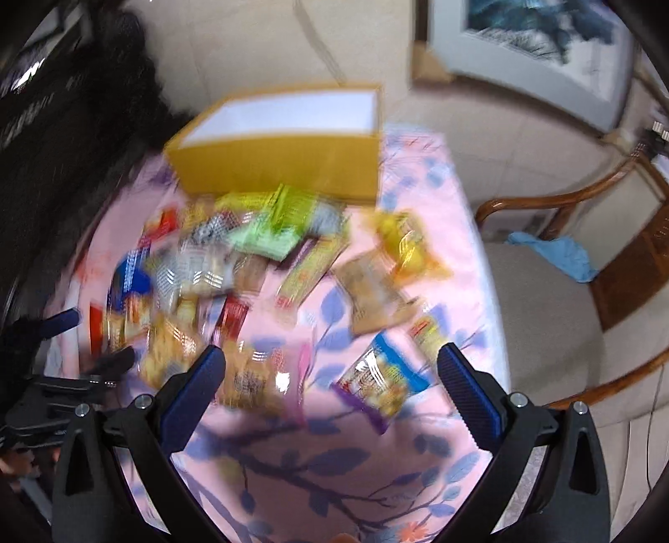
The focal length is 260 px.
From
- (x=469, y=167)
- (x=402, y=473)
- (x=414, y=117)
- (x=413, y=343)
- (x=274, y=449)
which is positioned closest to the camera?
(x=402, y=473)

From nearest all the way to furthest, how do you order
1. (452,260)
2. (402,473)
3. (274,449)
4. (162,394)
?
(162,394) < (402,473) < (274,449) < (452,260)

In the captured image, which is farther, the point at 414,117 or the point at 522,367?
the point at 414,117

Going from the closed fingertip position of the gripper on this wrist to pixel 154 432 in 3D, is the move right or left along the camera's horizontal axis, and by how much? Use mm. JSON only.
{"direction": "left", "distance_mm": 55}

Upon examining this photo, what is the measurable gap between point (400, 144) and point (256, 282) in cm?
39.9

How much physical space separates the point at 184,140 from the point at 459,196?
46.1cm

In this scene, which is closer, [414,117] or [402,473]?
[402,473]

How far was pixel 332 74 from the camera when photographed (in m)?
0.426

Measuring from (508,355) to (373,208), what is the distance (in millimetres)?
447

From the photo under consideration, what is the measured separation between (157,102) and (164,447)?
650mm

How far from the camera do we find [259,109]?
432mm

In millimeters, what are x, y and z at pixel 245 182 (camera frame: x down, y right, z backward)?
(-127, -120, -328)

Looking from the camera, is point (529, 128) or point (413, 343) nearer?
point (413, 343)

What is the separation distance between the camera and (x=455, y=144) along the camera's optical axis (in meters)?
0.532

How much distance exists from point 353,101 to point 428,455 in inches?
20.93

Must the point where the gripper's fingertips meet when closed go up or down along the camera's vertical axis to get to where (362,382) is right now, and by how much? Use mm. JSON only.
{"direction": "down", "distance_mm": 63}

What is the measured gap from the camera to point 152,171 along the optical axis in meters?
0.495

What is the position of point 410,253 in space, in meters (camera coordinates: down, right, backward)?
(-0.021, 0.084, -0.265)

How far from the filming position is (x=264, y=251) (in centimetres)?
28.3

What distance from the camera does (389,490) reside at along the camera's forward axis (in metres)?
0.166

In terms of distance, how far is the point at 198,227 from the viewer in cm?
31.5

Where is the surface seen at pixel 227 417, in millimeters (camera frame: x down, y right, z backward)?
(145, -105, -213)

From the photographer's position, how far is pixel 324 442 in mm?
199

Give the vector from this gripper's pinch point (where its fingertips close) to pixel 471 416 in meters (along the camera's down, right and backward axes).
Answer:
(0.016, 0.050, 0.056)

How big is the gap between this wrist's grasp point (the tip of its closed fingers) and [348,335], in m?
0.134

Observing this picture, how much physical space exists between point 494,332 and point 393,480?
0.190 m

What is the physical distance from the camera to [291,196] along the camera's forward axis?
325mm
